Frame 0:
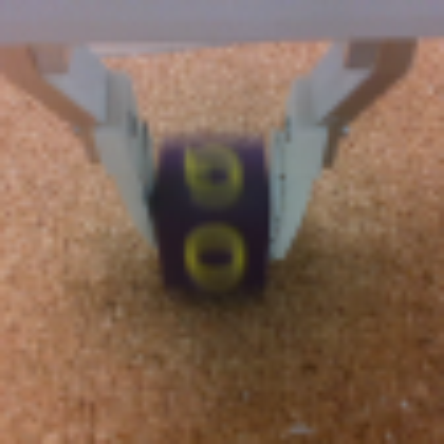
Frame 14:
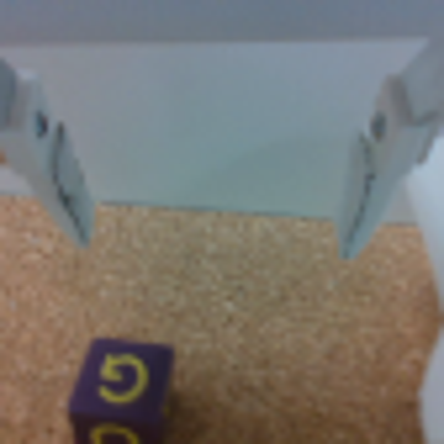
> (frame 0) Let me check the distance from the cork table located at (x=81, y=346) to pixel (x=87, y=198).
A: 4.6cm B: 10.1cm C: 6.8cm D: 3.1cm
C
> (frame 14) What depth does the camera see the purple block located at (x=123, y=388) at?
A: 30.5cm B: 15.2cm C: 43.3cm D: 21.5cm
D
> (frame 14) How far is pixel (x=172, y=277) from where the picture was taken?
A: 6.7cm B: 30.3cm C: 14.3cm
B
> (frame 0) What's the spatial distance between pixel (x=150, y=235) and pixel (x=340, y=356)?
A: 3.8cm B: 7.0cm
B
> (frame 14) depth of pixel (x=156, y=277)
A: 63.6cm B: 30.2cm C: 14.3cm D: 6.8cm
B
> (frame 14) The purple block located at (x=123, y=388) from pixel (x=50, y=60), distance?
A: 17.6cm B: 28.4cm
A
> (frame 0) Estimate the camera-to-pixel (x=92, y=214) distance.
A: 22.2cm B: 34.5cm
A
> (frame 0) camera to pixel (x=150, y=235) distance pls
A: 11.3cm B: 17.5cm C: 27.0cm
B
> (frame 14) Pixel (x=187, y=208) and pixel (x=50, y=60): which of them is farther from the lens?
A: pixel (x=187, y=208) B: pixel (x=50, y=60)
A
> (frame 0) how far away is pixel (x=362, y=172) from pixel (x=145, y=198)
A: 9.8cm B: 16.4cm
A
